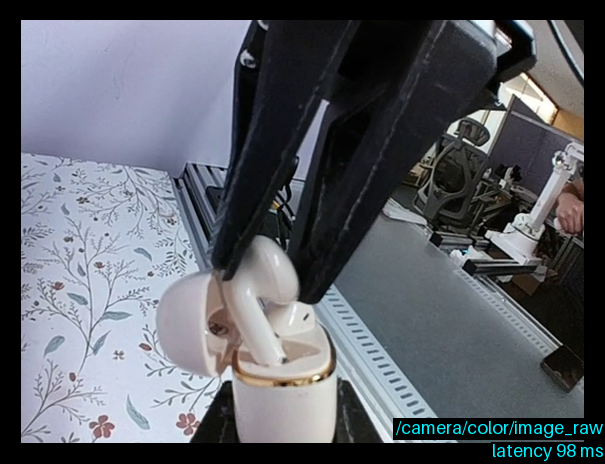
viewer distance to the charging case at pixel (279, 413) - 61 millimetres.
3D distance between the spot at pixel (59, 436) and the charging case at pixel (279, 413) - 216 millimetres.
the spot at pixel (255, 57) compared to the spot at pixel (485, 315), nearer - The spot at pixel (255, 57).
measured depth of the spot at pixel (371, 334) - 406 millimetres.
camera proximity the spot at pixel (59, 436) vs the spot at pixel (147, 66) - The spot at pixel (59, 436).
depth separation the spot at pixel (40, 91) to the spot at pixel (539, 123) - 2522 millimetres.
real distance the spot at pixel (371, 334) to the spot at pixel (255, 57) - 362 millimetres.
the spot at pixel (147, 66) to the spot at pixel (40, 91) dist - 198 millimetres.
